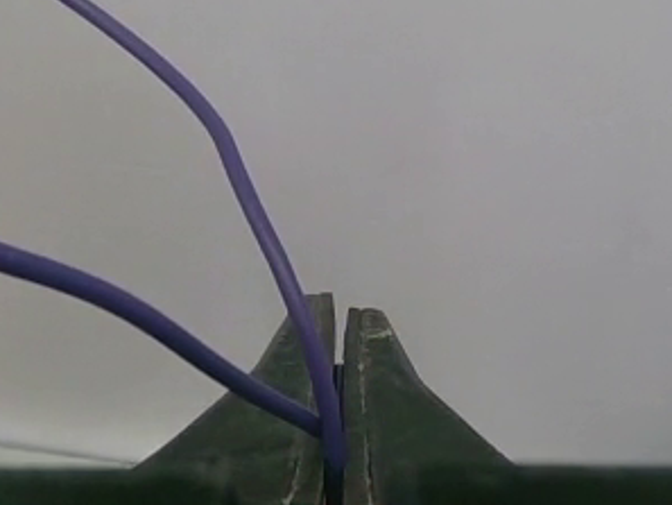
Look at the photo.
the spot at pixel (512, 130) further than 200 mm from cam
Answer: Yes.
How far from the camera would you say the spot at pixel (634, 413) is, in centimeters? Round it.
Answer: 47 cm.
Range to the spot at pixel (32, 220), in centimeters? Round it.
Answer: It's 40 cm away.
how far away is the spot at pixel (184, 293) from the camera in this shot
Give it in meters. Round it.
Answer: Its depth is about 0.42 m.
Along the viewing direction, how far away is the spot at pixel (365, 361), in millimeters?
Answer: Maybe 113 mm.
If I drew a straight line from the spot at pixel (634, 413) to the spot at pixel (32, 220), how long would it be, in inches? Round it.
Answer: Roughly 13 in in a straight line.
